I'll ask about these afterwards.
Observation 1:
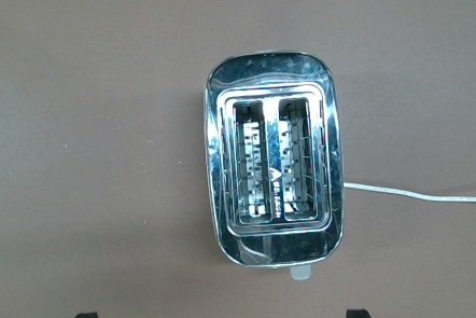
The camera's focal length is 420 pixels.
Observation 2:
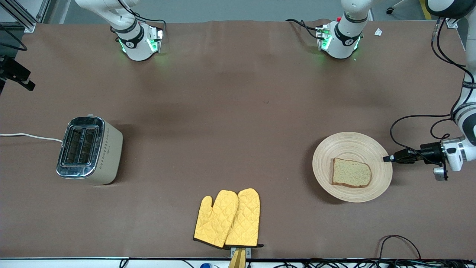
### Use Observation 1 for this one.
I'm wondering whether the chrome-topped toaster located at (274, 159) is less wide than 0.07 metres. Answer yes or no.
no

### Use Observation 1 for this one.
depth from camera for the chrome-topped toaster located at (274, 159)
0.480 metres

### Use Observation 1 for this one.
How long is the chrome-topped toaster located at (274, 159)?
0.247 metres

